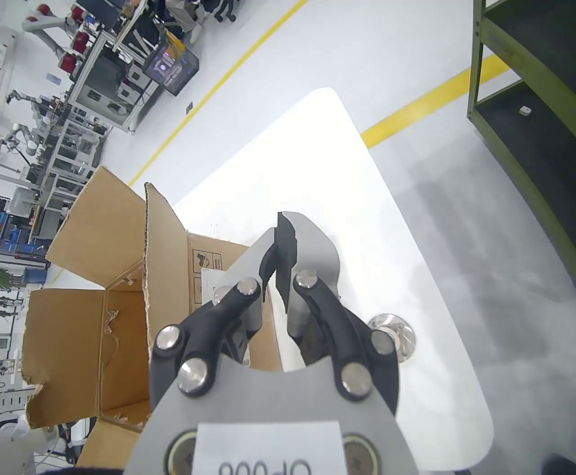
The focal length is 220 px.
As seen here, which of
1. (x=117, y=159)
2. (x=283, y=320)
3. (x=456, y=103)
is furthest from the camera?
(x=117, y=159)

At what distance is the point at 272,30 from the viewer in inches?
66.64

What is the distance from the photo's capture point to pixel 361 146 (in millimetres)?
337

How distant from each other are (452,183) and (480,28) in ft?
1.606

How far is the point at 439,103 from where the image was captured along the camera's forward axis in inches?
33.73

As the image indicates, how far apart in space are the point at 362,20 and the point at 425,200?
1.193 m

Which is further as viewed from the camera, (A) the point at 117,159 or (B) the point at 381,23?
(A) the point at 117,159

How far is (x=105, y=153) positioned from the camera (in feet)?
12.824

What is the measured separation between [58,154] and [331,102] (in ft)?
17.375

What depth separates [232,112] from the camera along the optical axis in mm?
1731

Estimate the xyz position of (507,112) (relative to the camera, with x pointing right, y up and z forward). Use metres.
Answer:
(0.696, 0.352, 0.598)

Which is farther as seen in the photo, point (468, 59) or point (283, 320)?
point (468, 59)

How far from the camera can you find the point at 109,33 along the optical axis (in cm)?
209.4

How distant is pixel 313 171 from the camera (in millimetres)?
381

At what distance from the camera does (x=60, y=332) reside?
1.165 ft

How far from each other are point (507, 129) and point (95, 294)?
116.4 cm

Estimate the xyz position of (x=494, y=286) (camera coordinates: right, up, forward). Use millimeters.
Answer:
(679, -192, 638)

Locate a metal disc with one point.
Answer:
(391, 330)
